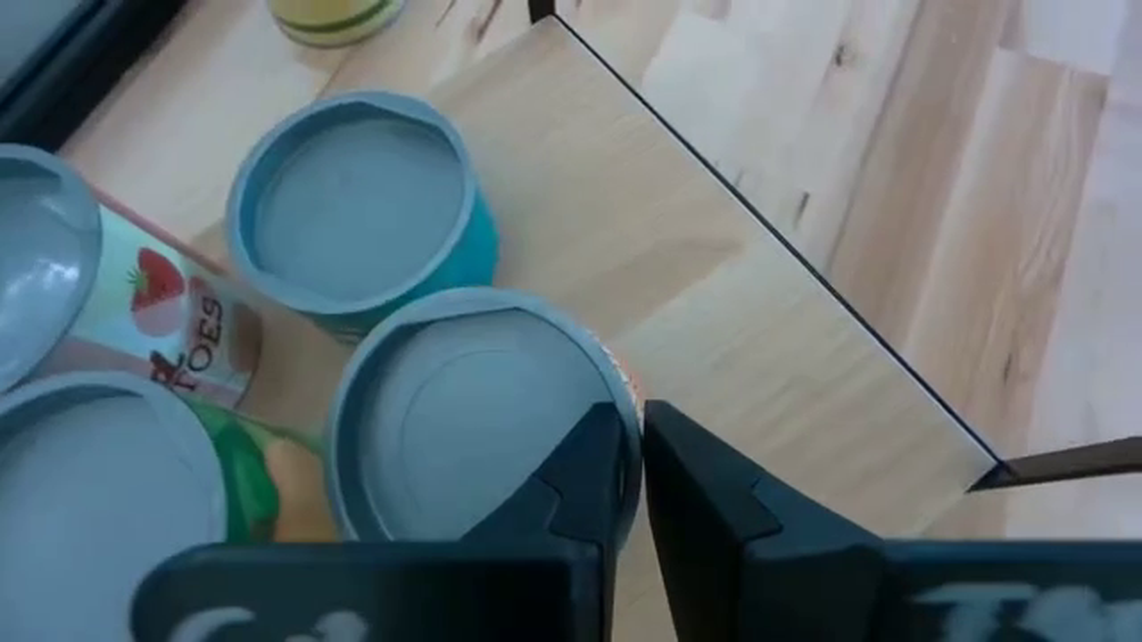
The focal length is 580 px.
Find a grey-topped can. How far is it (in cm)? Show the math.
Position in the image: (477, 375)
Opposite edges: (331, 413), (639, 413)
Apparent span = 639 − 331 = 308 px
True span ≈ 6.1 cm
Depth = focal length × true span ÷ apparent span = 580 × 6.1 ÷ 308 = 11.5 cm
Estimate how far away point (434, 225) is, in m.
0.15
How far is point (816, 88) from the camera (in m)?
0.24
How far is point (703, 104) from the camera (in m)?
0.24
